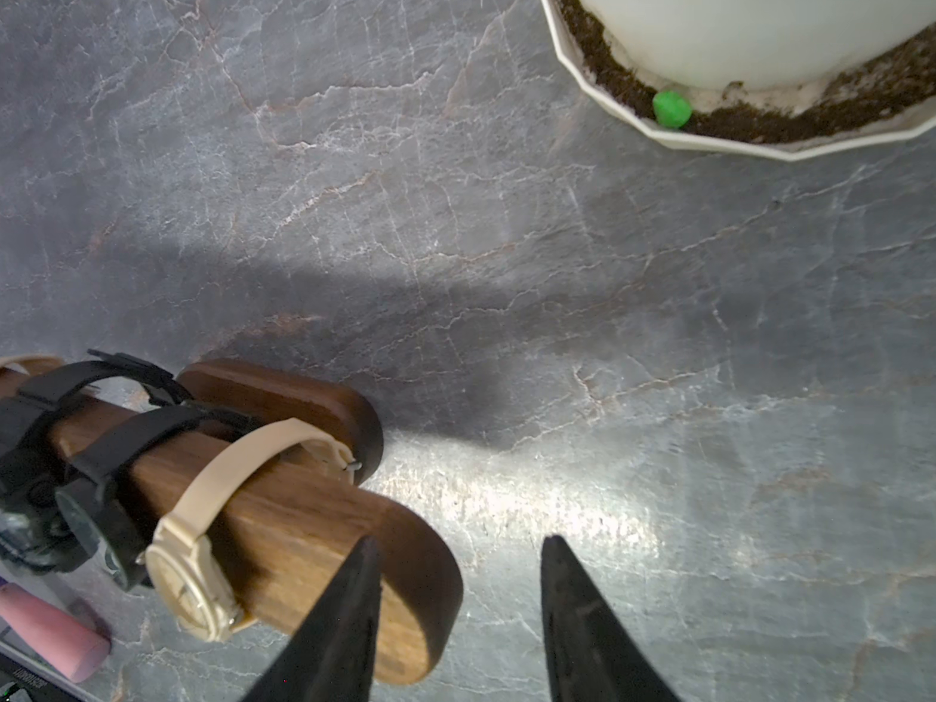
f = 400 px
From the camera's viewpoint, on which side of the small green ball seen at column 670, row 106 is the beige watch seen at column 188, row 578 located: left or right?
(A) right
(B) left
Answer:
B
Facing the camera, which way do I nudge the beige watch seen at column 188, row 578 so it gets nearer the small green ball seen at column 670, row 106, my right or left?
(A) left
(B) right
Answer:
A
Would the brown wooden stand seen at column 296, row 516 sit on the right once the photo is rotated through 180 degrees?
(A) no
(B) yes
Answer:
B
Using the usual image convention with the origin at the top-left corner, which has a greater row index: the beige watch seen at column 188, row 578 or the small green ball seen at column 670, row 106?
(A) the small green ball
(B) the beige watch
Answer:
B
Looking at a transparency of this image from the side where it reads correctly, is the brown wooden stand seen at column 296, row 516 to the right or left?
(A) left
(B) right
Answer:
A
